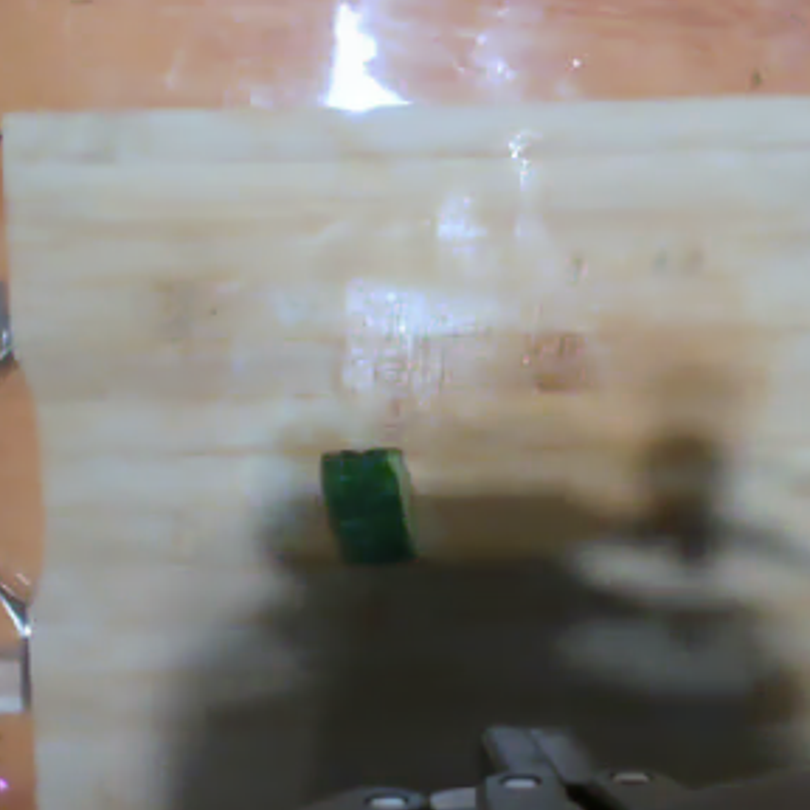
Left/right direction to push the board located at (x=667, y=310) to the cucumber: left.
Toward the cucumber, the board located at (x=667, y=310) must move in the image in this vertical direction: down.
